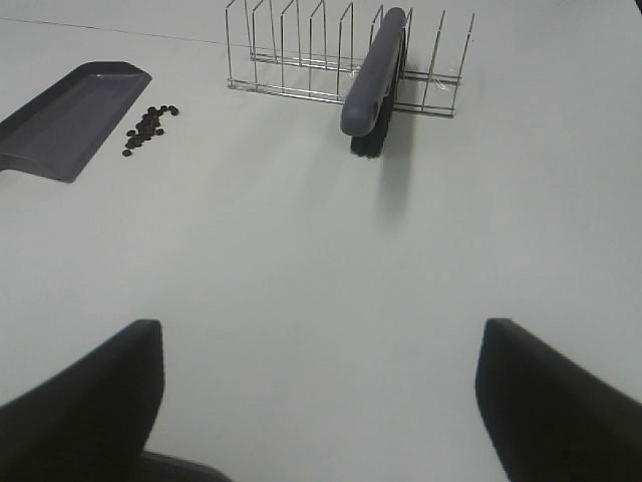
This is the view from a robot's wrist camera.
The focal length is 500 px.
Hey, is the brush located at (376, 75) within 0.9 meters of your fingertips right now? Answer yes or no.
yes
